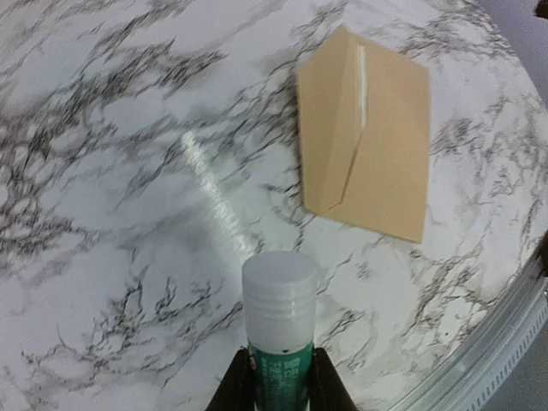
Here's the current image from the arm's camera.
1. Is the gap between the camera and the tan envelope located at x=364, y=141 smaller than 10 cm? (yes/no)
No.
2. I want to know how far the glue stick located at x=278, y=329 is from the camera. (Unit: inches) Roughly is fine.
3 in.
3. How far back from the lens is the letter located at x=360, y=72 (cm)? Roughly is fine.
27 cm.
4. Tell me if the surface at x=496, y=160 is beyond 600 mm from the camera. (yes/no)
No.
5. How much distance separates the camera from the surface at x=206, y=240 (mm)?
220 mm.
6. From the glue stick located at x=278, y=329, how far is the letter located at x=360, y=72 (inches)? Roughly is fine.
11 in.
